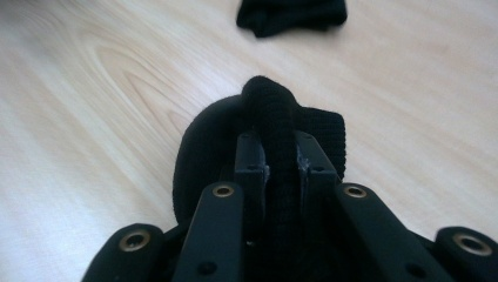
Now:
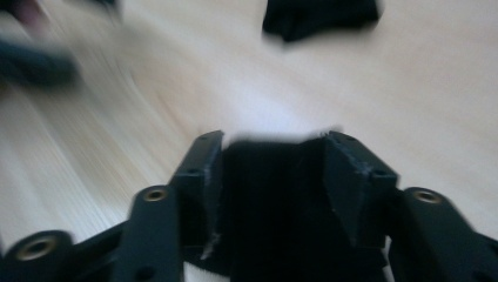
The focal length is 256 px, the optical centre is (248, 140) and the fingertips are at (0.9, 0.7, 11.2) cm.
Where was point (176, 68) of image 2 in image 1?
[147, 49]
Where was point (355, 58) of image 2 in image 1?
[320, 57]
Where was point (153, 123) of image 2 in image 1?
[122, 106]
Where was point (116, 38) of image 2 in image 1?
[82, 8]
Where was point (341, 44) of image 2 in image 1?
[308, 43]
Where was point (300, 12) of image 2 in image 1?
[273, 7]
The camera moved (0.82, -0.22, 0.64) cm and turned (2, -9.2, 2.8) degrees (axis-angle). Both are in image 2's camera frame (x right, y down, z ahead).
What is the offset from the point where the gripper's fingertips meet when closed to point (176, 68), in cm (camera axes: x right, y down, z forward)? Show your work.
Match in image 1: (147, 49)
Lens distortion: small
Corrected for the turn = (147, 49) rotated by (-2, 9.2, -2.8) degrees = (189, 67)
Parallax in x = 189 - 176 = 13 px
Pixels from centre = 189 - 248 = -59 px
Depth = (focal length · move right - pixels from centre · move ahead) / parallax = (256 · 0.82 - (-59) · 0.64) / 13 = (209.92 - (-37.76)) / 13 = 247.68 / 13 = 19.1 cm
Right of the camera = (x - centre x) · depth / focal length = (176 - 248) · 19.1 / 256 = -5.4 cm
Down from the camera = (y - centre y) · depth / focal length = (68 - 140) · 19.1 / 256 = -5.4 cm
Offset = (right, down, depth) - fingertips = (-5.4, -5.4, 19.1) - (0.9, 0.7, 11.2) = (-6.3, -6.1, 7.9) cm
Between the fingers? no
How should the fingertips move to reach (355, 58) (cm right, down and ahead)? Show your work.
Match in image 1: (320, 57)
Lens distortion: small
Corrected for the turn = (320, 57) rotated by (-2, 9.2, -2.8) degrees = (361, 58)
Parallax in x = 361 - 355 = 6 px, too small to triangulate
Depth ≈ 19.3 cm
Right of the camera = (x - centre x) · depth / focal length = (355 - 248) · 19.3 / 256 = 8.1 cm
Down from the camera = (y - centre y) · depth / focal length = (58 - 140) · 19.3 / 256 = -6.2 cm
Offset = (right, down, depth) - fingertips = (8.1, -6.2, 19.3) - (0.9, 0.7, 11.2) = (7.2, -6.9, 8.1) cm
Between the fingers? no
